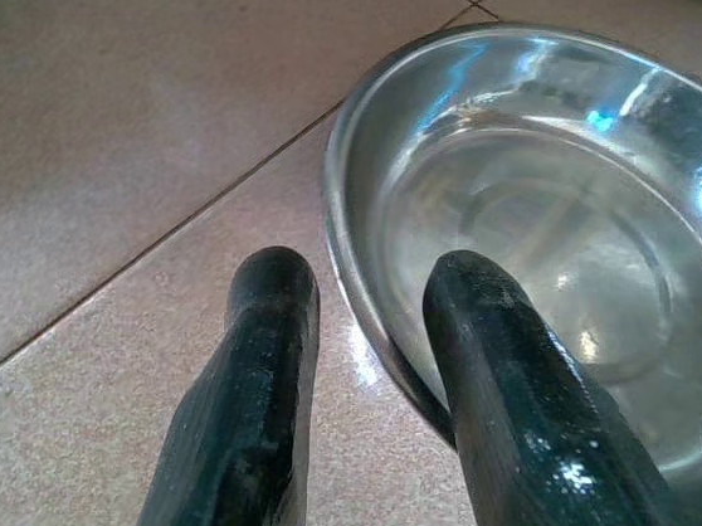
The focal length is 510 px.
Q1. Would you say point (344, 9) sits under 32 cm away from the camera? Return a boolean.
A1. True

